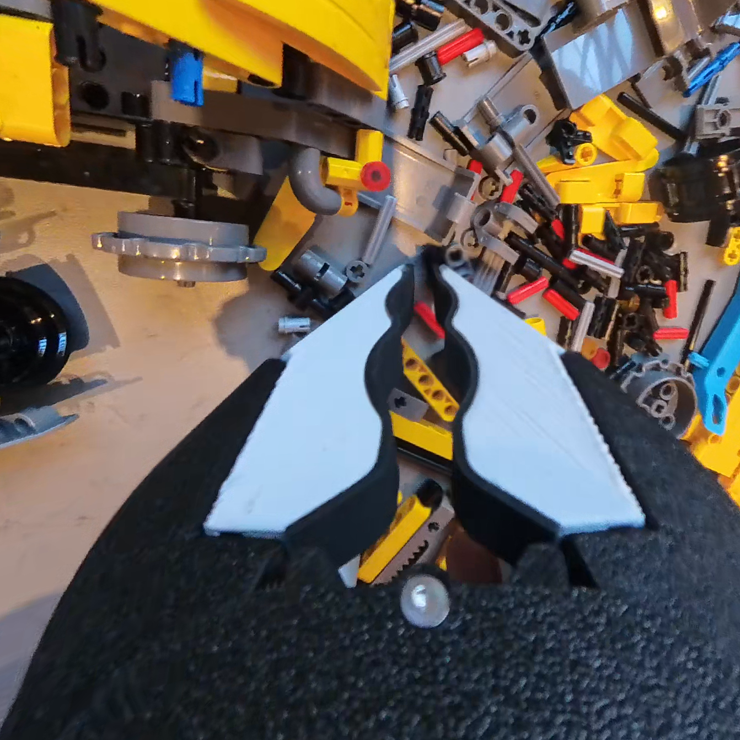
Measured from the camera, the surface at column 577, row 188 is 13.9 cm away.
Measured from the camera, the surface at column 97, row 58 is 6.0 cm away.
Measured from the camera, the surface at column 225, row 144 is 9.9 cm away.
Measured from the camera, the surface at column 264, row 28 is 7.5 cm away.
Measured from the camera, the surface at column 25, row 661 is 19.0 cm away.
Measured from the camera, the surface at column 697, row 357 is 16.8 cm away.
